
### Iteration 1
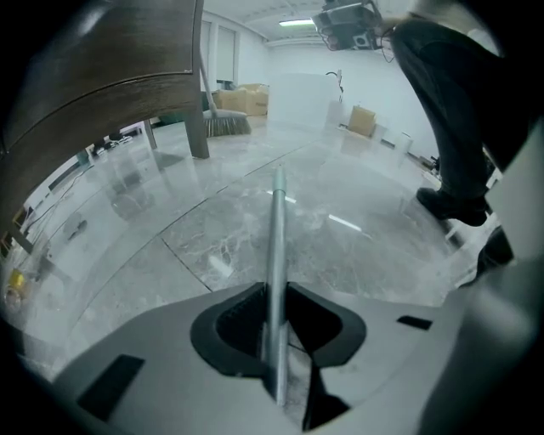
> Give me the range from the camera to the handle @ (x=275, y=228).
0.13 metres
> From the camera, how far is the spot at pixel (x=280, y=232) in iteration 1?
0.13 metres

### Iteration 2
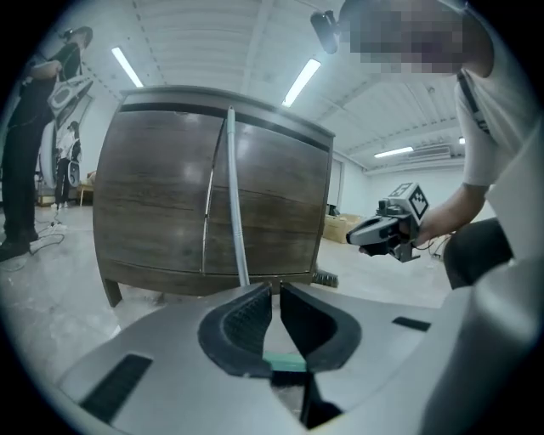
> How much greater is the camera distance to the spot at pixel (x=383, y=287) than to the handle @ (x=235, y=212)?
0.50 metres
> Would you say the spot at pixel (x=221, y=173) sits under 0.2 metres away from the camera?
no
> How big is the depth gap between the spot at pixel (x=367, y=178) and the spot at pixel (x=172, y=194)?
4.27 metres
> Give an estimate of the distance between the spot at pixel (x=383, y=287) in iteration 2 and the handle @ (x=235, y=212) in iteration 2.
1.20 metres
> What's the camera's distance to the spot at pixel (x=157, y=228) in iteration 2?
0.28 metres
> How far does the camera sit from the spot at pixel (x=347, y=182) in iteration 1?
0.29 metres
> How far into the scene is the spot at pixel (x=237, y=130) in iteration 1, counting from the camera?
0.57 metres
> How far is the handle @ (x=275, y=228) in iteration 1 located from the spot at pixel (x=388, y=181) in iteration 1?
0.47 metres
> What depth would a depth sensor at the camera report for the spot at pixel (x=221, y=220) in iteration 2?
0.34 metres
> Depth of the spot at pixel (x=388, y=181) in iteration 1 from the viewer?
0.35 metres
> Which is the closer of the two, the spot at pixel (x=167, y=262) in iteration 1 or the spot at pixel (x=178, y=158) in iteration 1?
the spot at pixel (x=167, y=262) in iteration 1
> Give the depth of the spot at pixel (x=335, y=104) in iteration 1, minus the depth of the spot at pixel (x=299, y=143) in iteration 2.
0.75 metres
